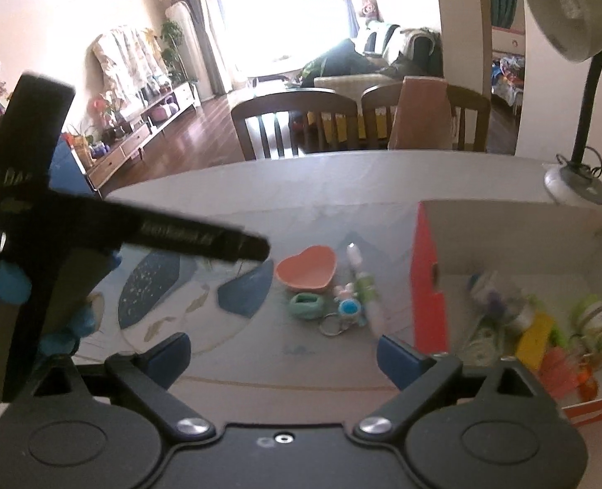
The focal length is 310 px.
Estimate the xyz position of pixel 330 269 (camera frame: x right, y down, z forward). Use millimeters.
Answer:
(33, 28, 351)

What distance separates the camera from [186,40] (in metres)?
3.565

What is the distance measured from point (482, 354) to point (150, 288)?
42.4 cm

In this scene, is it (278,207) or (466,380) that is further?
(278,207)

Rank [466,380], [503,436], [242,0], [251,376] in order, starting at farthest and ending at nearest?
1. [242,0]
2. [251,376]
3. [466,380]
4. [503,436]

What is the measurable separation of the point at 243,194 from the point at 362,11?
449.3 cm

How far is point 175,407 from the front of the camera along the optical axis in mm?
58

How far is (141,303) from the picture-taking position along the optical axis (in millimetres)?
387

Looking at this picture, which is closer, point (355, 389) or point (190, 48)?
point (355, 389)

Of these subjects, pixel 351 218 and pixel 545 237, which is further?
pixel 351 218

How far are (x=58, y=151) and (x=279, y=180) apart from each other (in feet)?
7.497

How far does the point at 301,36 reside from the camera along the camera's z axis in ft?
12.610

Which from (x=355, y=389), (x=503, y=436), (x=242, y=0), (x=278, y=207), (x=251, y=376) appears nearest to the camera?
(x=503, y=436)

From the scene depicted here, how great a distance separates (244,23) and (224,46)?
494 mm

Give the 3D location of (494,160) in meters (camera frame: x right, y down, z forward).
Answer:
(0.383, -0.171, 0.511)

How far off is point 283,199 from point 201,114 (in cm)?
402.9

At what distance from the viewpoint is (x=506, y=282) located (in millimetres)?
260

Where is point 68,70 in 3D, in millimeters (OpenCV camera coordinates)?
(-2256, -1796, 2041)

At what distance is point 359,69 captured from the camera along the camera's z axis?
1884mm

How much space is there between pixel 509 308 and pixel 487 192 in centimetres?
27.0

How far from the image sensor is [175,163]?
2780 millimetres

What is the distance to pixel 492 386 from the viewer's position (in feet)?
0.210

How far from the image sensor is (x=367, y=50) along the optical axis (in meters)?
2.814
